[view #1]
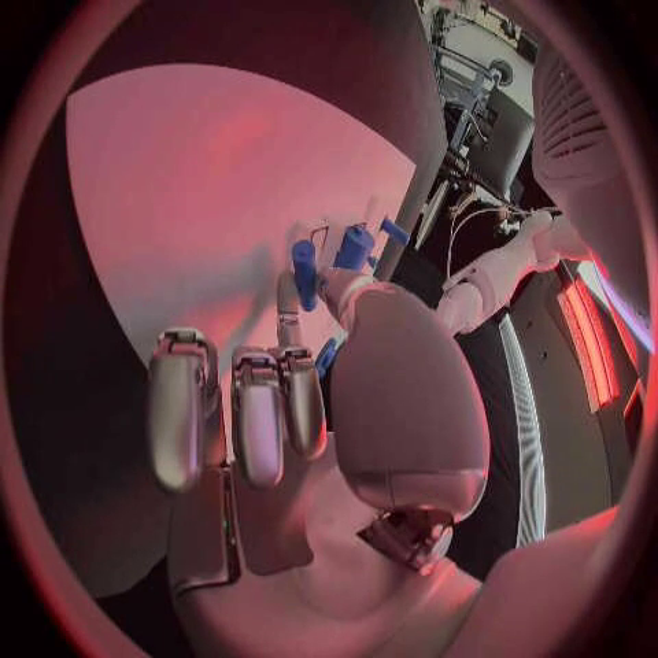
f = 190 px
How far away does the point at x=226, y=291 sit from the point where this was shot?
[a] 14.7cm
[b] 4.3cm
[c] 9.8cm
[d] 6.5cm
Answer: c
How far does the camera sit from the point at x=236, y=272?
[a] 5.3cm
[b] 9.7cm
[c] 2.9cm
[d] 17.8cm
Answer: b
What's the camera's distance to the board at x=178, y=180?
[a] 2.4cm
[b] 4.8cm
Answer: b
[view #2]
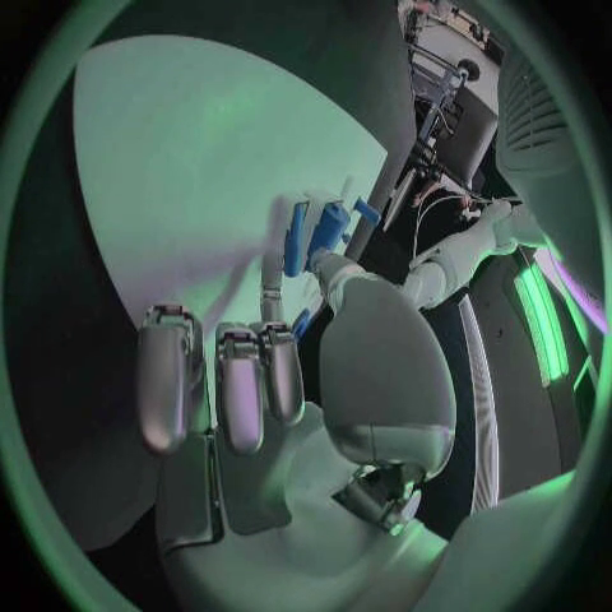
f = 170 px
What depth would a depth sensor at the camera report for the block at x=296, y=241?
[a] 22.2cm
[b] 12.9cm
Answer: b
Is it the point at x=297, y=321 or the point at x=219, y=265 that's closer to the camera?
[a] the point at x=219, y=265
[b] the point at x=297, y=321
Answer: a
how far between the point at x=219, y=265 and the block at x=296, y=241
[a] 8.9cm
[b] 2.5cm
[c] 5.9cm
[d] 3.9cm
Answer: c
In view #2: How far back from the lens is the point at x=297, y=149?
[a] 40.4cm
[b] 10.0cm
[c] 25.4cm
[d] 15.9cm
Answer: b
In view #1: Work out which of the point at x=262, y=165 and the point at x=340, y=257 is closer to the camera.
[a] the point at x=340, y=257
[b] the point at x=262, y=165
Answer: b
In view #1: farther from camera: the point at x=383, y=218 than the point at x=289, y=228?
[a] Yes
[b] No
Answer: a
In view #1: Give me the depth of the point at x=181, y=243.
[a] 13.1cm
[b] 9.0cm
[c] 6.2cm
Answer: c
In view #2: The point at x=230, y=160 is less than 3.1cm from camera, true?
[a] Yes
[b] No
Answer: b
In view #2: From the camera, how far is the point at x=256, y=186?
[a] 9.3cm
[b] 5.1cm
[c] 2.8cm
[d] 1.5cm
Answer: a
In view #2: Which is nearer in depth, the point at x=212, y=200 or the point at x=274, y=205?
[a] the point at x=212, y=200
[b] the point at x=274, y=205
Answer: a
